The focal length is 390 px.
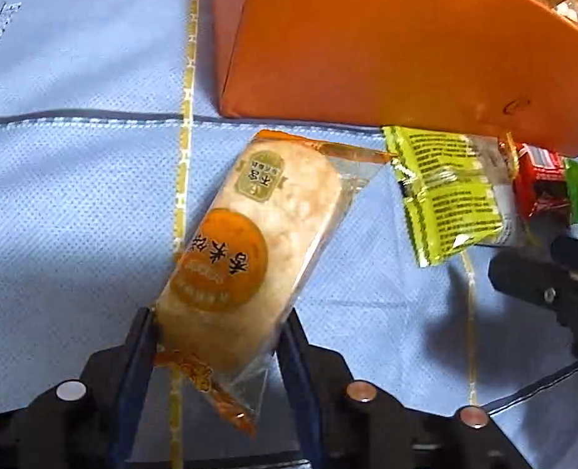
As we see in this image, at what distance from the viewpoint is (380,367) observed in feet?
0.577

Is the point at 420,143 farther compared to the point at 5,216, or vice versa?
the point at 420,143

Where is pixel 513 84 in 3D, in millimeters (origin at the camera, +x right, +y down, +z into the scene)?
(127, -78, 174)

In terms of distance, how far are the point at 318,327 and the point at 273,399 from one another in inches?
1.49

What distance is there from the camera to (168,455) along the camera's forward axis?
13.6 centimetres

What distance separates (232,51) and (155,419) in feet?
0.510

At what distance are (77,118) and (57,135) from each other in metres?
0.014

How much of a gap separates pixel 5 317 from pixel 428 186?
221 millimetres

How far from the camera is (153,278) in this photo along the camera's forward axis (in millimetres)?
155

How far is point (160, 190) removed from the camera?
16.7 cm

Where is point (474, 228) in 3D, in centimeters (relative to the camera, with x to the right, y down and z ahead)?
(10.3, -0.3, 19.6)

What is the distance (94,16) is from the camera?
18.3cm

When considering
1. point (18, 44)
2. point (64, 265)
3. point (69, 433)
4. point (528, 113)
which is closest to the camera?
point (69, 433)

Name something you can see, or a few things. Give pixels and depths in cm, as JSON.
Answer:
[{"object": "orange box", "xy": [395, 44], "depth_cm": 14.4}, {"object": "blue cloth", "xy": [32, 163], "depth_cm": 15.0}, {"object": "orange rice-cracker packet", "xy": [257, 244], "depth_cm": 12.3}]

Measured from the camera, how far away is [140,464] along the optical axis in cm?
13.1

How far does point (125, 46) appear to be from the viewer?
183 mm

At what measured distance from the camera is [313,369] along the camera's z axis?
9.2 centimetres
